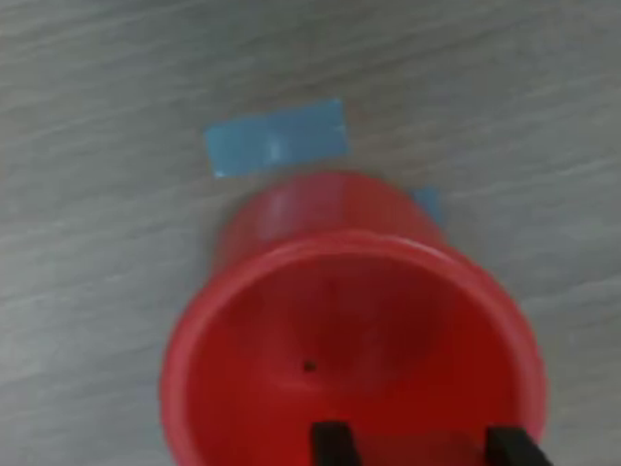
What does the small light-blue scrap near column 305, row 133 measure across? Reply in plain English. 1.8 cm
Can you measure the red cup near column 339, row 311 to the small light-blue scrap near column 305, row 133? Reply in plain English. The distance is about 5.9 cm.
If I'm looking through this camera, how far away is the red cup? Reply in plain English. It's 27.0 cm away.
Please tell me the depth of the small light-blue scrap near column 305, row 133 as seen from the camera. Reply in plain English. Looks like 26.2 cm.
